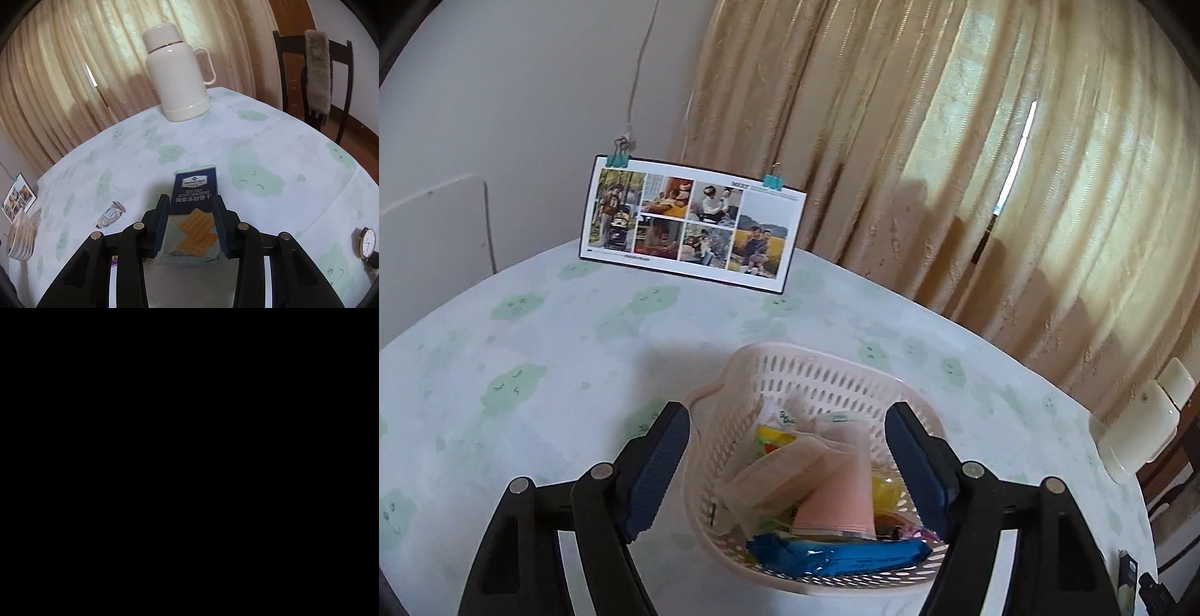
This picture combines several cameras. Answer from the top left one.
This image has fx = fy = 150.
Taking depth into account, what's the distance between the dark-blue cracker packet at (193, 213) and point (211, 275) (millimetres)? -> 64 mm
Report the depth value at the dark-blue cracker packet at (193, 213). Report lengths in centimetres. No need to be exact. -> 13 cm
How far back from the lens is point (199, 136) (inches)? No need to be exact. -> 10 in
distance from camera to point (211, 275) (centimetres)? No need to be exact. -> 10 cm
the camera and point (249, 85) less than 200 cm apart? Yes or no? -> Yes
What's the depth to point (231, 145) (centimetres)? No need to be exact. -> 22 cm
